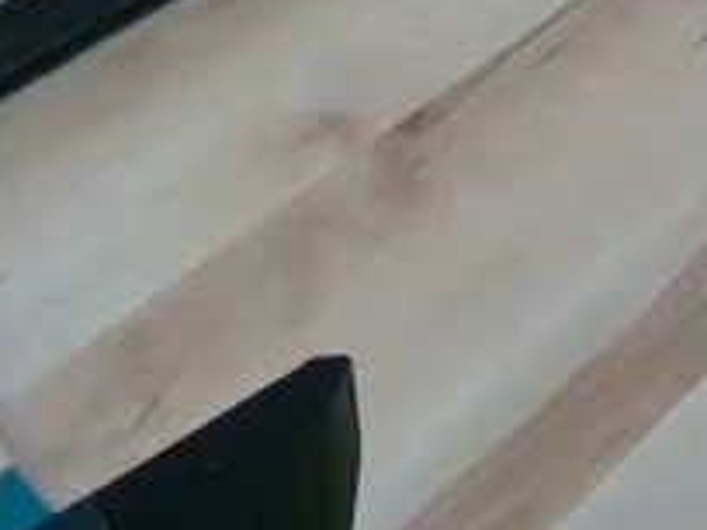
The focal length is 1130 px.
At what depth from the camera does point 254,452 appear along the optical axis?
0.08 meters

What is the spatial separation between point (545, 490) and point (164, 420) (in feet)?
0.38

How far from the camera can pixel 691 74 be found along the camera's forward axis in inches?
15.99

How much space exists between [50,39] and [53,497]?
165mm

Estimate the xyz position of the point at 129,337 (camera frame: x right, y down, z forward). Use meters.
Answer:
(-0.067, 0.022, 0.362)

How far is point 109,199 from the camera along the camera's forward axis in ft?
1.27

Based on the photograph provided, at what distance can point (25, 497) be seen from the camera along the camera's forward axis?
33.2cm

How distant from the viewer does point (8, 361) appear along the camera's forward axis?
360 mm

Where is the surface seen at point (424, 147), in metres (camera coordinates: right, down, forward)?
(0.026, -0.041, 0.393)

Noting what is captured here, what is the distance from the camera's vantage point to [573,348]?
13.82 inches

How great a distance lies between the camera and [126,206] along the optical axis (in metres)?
0.39

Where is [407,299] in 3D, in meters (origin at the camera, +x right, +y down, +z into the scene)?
(0.018, 0.011, 0.363)

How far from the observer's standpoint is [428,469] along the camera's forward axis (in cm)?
33.6

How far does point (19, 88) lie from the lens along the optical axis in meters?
0.41

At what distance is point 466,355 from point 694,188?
10.4 cm
